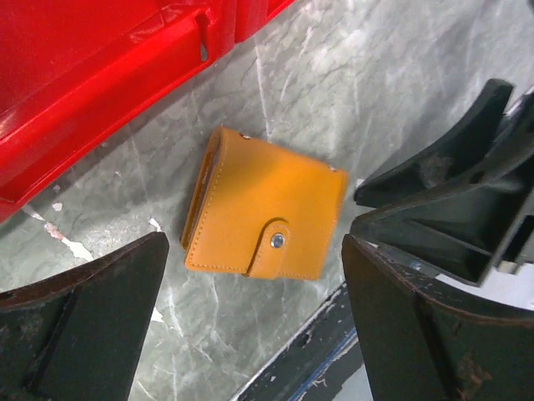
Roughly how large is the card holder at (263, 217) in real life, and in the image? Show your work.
True size ≈ 7.8 cm
Edges: (244, 275), (283, 148)
Size in pixels = √((283 − 244)² + (275 − 148)²) = 133 px
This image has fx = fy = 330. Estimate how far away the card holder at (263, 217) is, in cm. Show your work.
Distance from the camera = focal length × true size / size in pixels = 330 × 7.8 / 133 = 19.4 cm
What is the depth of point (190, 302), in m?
0.207
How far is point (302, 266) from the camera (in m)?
0.220
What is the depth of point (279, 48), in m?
0.187
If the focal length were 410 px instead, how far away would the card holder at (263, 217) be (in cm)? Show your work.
Distance from the camera = focal length × true size / size in pixels = 410 × 7.8 / 133 = 24.0 cm
